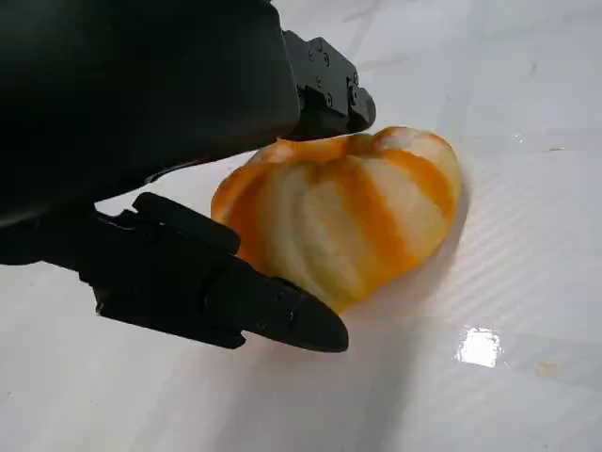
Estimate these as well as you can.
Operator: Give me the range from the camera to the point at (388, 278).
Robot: 14.1 cm.
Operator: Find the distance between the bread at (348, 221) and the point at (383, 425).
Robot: 6.8 cm.
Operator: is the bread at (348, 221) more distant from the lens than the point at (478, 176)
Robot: No.
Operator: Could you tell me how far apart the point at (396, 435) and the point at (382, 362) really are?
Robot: 2.4 cm.
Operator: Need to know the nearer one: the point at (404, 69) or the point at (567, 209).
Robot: The point at (567, 209).
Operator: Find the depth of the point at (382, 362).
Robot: 13.1 cm.
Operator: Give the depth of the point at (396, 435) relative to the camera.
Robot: 11.4 cm.
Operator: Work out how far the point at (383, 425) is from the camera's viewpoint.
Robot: 11.8 cm.
